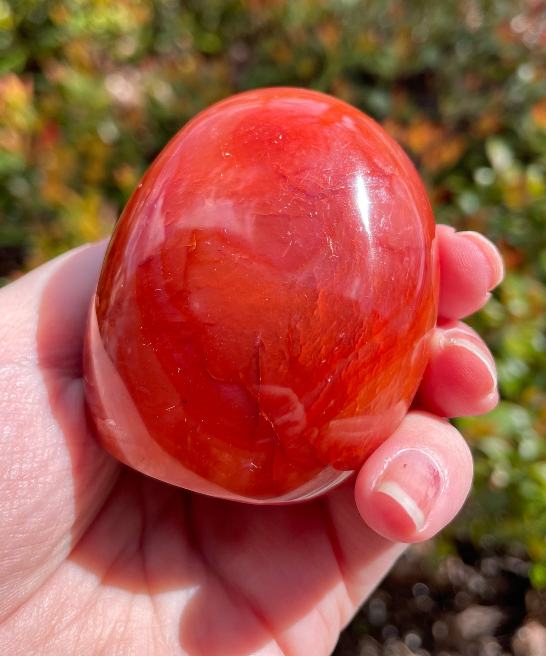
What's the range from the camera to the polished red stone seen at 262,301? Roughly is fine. About 14 cm
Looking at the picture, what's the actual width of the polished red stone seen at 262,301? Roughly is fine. About 5 cm
